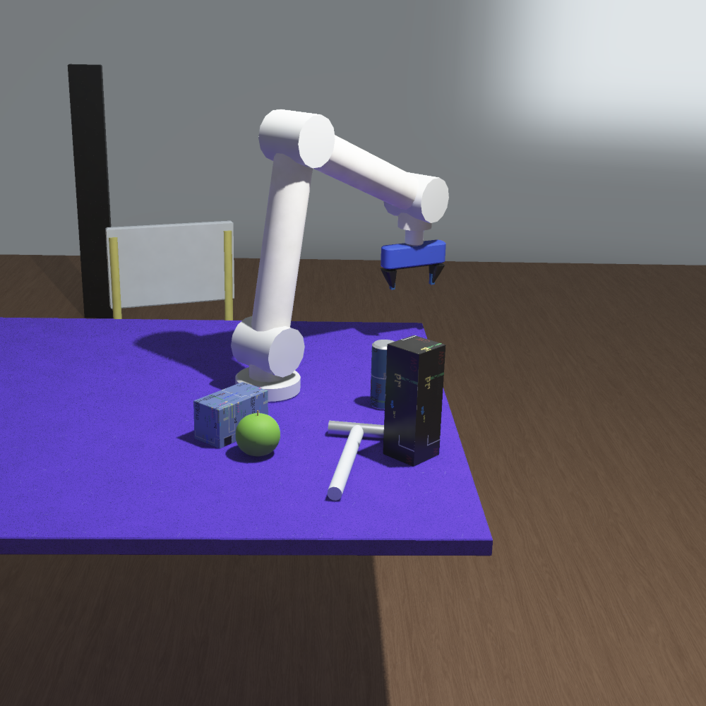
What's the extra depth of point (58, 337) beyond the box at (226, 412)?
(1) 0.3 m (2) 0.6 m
(2)

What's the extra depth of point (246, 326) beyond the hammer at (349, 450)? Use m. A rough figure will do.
0.3 m

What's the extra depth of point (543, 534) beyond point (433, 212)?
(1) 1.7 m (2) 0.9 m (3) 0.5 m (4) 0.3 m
(2)

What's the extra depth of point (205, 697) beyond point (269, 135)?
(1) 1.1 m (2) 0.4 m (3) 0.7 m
(2)

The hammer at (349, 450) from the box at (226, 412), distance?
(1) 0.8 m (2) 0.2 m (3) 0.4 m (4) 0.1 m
(2)

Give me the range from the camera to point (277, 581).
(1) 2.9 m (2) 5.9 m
(1)

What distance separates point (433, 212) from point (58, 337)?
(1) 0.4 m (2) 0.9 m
(2)

